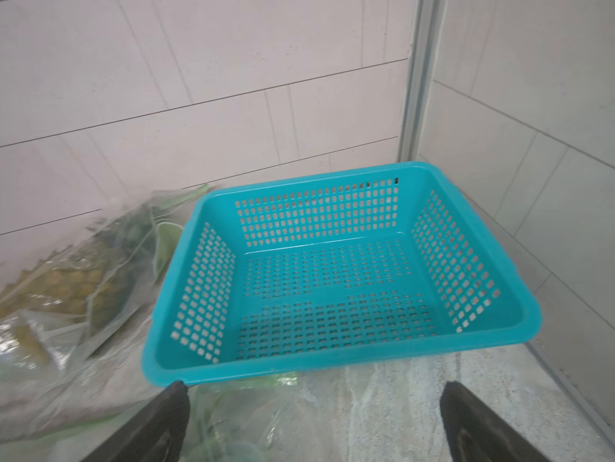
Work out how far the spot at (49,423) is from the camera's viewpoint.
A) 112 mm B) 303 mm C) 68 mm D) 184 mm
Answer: B) 303 mm
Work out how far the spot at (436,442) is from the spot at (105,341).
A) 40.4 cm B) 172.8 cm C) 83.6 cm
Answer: A) 40.4 cm
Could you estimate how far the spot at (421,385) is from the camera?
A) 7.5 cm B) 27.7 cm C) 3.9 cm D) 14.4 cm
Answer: B) 27.7 cm
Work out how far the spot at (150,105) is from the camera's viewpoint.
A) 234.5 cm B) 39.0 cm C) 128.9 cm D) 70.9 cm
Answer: B) 39.0 cm
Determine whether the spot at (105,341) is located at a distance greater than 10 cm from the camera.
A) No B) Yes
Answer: B) Yes
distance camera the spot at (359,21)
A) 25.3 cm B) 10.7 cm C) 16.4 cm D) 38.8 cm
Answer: D) 38.8 cm
